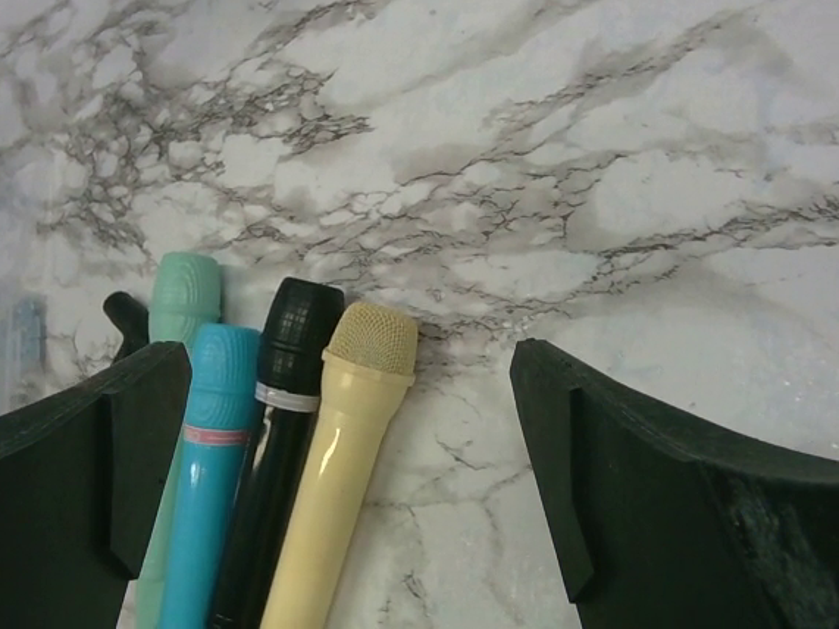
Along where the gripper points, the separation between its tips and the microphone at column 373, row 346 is 3.0 in.
